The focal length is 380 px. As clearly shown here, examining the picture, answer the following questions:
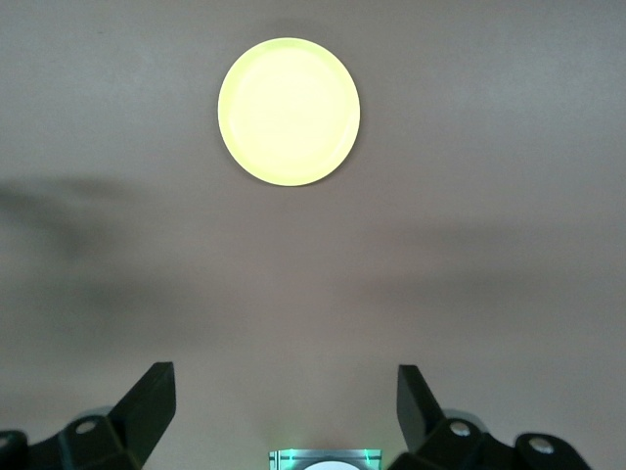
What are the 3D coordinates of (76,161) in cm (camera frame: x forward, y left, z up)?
(51.8, 33.0, 10.4)

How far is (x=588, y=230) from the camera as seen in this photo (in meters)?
0.554

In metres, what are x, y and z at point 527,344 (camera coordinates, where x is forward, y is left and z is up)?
(0.599, -0.338, -0.171)

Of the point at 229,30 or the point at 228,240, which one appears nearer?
the point at 229,30

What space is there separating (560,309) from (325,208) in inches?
15.85

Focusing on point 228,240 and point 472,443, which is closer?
point 472,443

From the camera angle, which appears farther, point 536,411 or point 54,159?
point 536,411

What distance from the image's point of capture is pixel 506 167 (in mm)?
530

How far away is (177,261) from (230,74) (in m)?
0.272

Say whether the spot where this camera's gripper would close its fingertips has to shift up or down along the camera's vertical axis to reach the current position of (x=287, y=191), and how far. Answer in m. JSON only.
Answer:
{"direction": "up", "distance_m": 0.123}

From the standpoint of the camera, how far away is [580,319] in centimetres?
58.9

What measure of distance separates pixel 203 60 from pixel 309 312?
38.3cm

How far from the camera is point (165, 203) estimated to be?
0.535 m

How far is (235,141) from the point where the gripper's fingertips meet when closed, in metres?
0.405

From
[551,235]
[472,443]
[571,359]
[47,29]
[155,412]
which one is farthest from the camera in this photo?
[571,359]

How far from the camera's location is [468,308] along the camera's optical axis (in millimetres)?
582

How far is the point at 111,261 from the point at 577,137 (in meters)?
0.688

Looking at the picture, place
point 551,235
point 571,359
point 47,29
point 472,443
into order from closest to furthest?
point 472,443 < point 47,29 < point 551,235 < point 571,359

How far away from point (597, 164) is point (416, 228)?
0.269 metres

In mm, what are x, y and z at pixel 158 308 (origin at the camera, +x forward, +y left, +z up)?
(574, 238, -110)

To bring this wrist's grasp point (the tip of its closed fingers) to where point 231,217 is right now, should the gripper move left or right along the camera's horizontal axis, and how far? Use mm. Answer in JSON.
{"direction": "left", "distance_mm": 110}

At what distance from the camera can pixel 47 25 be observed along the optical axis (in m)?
0.477

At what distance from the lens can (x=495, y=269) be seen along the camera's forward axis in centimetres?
56.7

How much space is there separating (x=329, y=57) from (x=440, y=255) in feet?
1.037

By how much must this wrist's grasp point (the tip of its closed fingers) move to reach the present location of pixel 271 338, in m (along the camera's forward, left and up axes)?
(0.426, 0.058, -0.099)

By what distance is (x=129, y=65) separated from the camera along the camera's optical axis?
1.606 ft

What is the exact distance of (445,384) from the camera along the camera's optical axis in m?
0.614
